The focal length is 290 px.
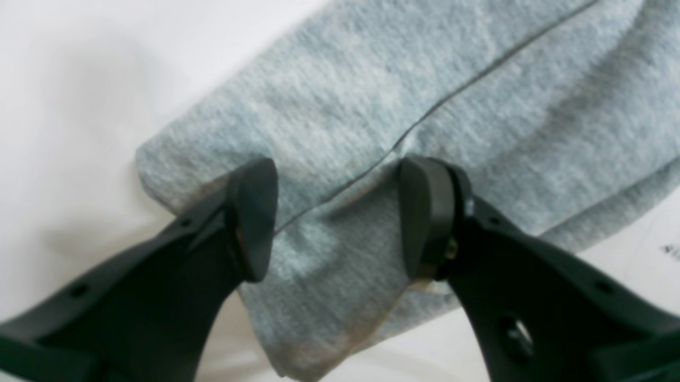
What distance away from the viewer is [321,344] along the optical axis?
0.444 ft

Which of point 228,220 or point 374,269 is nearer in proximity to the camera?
point 228,220

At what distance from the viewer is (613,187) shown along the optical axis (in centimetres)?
11.2

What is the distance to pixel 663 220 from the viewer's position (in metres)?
0.117

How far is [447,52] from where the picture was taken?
114mm

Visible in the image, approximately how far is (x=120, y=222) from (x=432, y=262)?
16.7 cm

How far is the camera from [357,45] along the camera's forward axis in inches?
4.62

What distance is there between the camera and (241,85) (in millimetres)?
125

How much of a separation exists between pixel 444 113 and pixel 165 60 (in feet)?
0.419

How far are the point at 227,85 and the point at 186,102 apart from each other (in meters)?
0.025

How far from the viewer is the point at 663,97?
10.2 cm

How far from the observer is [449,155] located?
117 mm

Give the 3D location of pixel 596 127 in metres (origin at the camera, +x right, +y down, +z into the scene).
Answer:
(0.095, -0.025, 0.108)

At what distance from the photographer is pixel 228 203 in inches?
3.33

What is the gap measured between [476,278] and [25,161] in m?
0.239

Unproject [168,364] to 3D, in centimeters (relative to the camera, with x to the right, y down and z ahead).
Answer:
(-4.2, 4.0, 6.7)

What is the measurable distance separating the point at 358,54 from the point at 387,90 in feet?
0.062

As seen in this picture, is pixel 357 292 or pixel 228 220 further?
pixel 357 292

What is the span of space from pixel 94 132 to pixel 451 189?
176mm

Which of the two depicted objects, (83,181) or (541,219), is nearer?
(541,219)

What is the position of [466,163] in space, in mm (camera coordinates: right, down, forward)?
(48, -12, 114)
